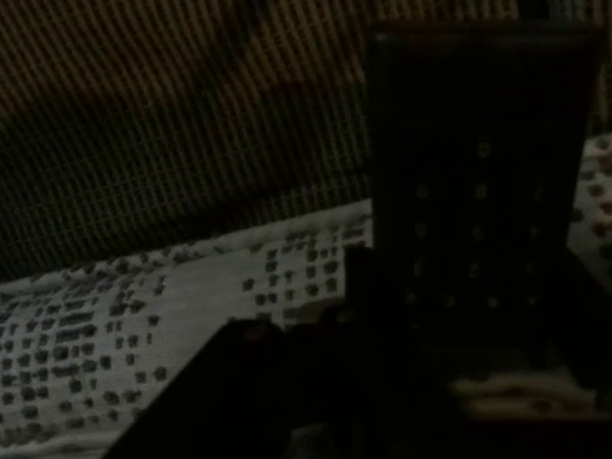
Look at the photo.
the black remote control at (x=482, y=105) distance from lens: 128 millimetres.
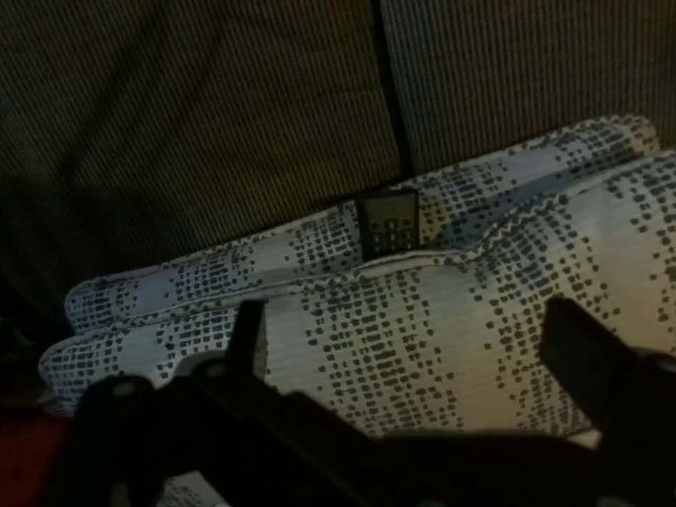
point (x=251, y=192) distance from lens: 496 millimetres.
